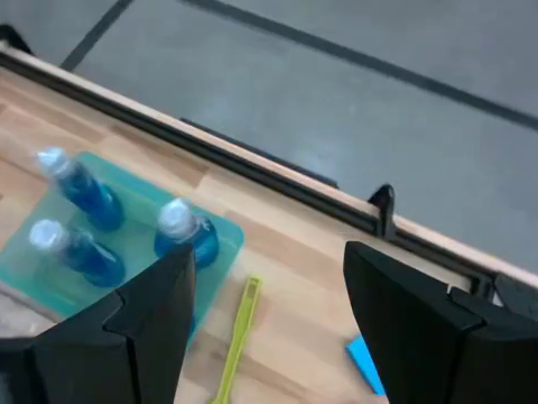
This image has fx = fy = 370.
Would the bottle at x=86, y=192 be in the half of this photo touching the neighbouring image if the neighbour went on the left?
Yes.
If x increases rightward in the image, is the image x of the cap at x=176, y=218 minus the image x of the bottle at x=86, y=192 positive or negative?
Positive.
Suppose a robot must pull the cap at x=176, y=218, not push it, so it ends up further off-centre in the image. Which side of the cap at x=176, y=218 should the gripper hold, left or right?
Left.
